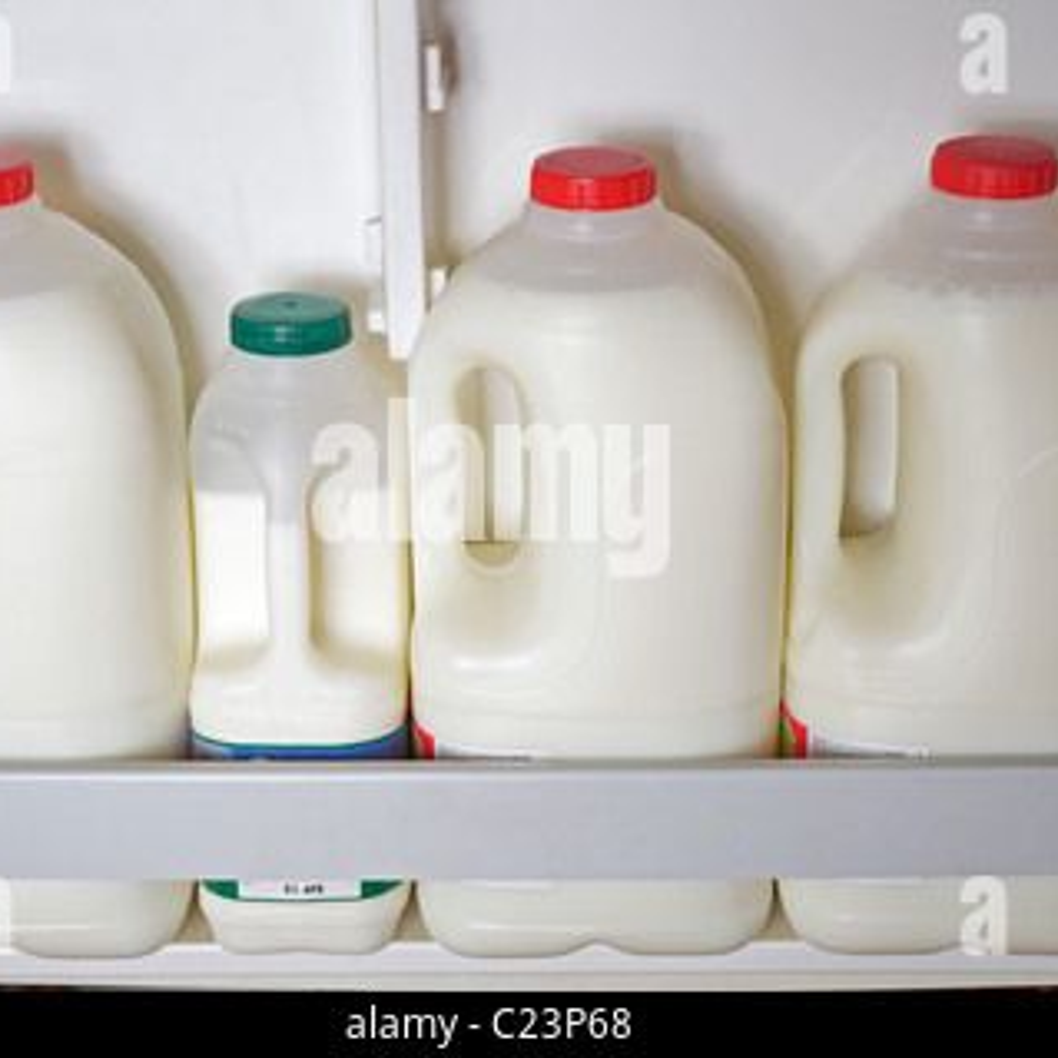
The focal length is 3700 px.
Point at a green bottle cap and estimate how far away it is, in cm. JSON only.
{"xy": [290, 323], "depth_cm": 123.8}
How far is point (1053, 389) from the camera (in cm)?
122.0
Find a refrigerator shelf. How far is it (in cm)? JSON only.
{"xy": [439, 966], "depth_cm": 131.6}
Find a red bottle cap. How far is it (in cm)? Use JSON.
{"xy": [996, 167], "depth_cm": 122.4}
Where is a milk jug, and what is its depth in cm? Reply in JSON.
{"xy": [980, 529], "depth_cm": 124.0}
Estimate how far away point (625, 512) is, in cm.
123.5
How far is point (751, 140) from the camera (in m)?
1.294
